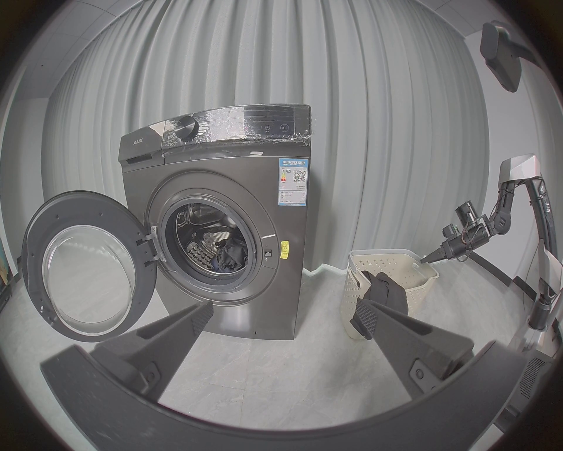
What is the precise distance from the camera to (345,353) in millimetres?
495

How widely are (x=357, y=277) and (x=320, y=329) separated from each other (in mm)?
333

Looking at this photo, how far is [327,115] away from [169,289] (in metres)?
1.114

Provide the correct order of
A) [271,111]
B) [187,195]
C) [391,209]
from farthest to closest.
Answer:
[391,209] → [187,195] → [271,111]

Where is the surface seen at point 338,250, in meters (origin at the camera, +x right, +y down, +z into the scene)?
(0.407, 0.182, 1.035)

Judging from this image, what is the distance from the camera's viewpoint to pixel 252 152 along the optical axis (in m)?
0.317

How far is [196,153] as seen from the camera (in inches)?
12.48

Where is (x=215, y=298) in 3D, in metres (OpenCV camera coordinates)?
(-0.235, 0.264, 0.486)

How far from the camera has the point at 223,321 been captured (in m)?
0.529

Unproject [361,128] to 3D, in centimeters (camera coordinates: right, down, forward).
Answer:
(46.7, -56.3, 72.7)

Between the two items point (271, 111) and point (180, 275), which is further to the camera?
point (180, 275)

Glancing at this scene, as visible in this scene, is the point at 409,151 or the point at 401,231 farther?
the point at 401,231

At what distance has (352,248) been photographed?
1050 millimetres

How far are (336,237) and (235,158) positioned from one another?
2.897 feet

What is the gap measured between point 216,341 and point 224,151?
744mm

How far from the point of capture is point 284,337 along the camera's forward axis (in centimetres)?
55.7

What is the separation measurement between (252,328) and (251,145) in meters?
0.637

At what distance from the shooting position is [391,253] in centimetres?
65.7

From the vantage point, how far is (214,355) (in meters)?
0.480

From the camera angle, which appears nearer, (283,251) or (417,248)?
(283,251)

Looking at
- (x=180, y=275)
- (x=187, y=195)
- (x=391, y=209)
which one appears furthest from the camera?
(x=391, y=209)

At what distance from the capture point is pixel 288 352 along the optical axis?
20.57 inches

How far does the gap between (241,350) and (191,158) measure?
723 mm
